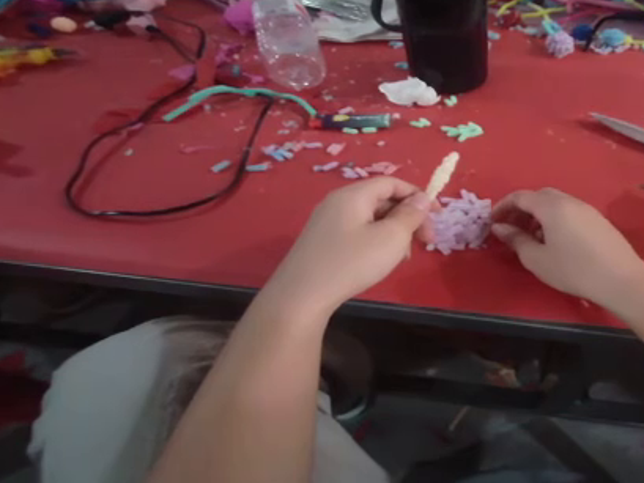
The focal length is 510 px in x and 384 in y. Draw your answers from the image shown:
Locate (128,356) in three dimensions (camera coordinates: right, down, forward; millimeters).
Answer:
(-109, 92, 376)

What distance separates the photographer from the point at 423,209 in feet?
1.08

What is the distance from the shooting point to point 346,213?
11.98 inches

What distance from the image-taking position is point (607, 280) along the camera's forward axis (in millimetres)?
273

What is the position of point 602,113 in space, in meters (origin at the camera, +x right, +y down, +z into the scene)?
(0.279, -0.174, 0.456)

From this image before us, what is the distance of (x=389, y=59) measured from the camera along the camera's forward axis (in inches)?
23.12

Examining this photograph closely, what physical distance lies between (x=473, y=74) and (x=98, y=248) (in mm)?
392

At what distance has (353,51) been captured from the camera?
0.60 m

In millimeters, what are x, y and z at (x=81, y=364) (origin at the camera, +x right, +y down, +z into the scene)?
(-137, 99, 389)

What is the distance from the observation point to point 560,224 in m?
0.30

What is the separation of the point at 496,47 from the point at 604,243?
42.2 cm

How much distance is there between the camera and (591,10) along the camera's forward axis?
540 millimetres

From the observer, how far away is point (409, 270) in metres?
0.40

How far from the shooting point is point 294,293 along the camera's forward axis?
11.40 inches

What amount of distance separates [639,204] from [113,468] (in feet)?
1.37
